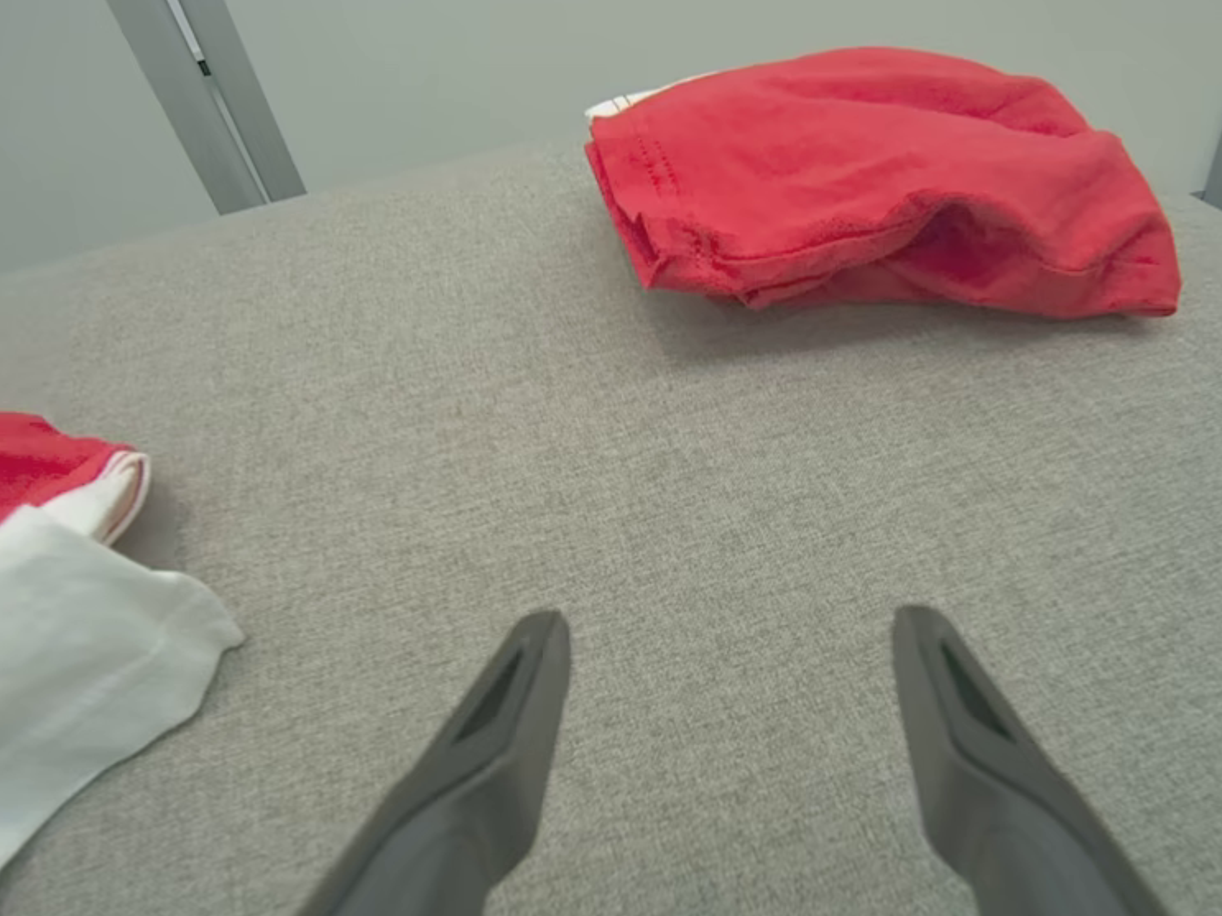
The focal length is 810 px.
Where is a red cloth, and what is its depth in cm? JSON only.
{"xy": [851, 175], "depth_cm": 21.9}
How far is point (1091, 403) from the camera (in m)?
0.217
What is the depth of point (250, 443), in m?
0.232
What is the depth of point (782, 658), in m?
0.172
